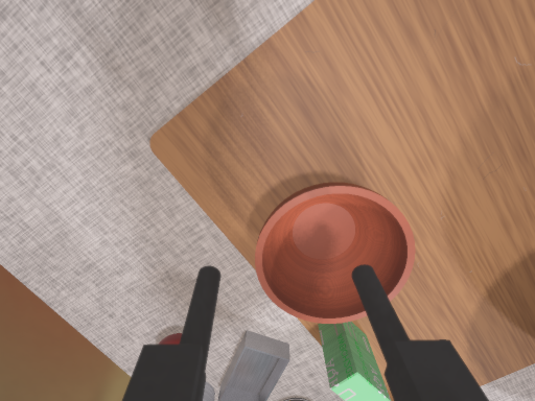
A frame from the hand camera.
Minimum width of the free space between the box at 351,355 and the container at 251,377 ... 3.8 centimetres
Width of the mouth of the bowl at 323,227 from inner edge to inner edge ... 9.7 centimetres
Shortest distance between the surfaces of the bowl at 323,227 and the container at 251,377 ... 7.5 centimetres
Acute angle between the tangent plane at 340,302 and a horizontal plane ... 74 deg
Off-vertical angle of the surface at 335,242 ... 90 deg
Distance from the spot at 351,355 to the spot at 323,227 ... 9.9 centimetres
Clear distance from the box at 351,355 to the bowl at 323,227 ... 2.9 centimetres
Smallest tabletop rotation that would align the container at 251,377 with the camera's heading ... 19 deg
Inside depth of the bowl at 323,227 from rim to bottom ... 4.3 centimetres
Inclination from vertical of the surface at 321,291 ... 29 deg
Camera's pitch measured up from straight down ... 21 deg
